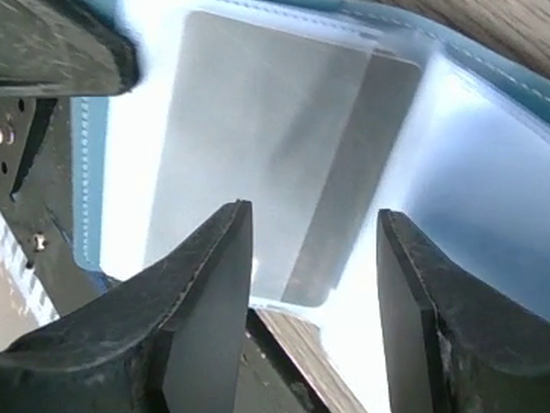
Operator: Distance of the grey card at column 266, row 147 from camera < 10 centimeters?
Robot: Nope
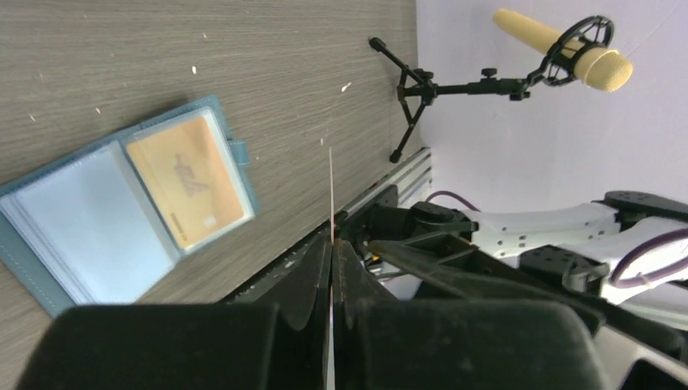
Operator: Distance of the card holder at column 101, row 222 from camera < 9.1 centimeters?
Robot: Nope
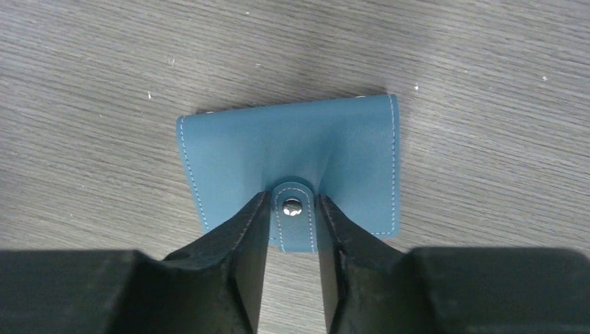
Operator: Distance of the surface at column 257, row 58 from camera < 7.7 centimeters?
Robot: Nope
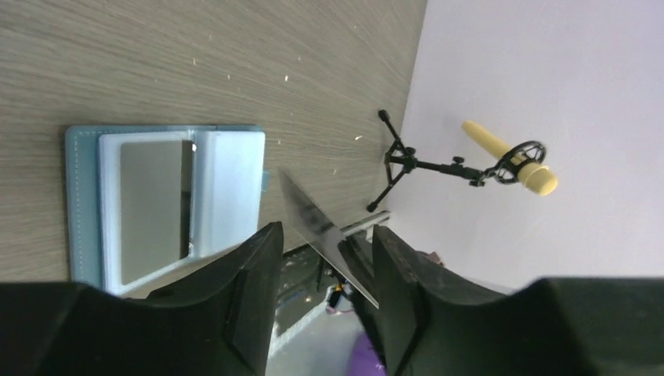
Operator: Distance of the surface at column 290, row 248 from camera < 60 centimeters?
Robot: Yep
